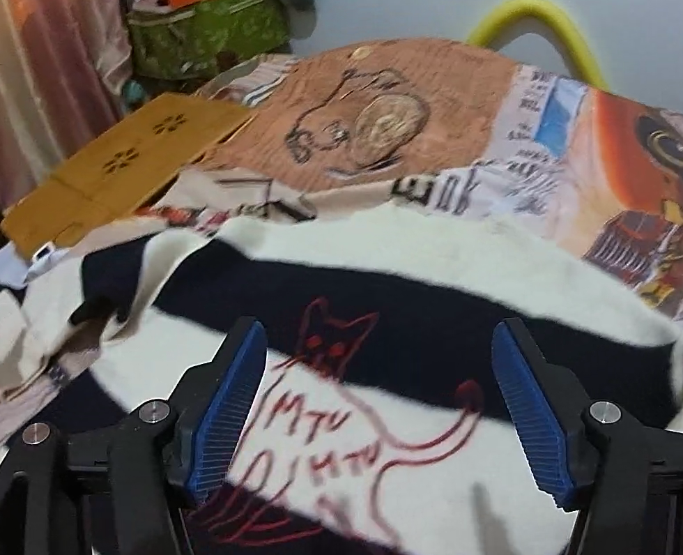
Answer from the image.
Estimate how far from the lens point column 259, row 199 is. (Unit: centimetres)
57.5 centimetres from the camera.
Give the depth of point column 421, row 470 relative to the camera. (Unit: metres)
That's 0.242 metres.
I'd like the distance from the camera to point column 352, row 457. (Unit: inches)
Estimated at 10.1 inches.
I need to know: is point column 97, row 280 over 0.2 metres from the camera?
Yes
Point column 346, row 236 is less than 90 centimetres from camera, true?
Yes
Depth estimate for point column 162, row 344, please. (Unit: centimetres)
Depth: 33.5 centimetres.
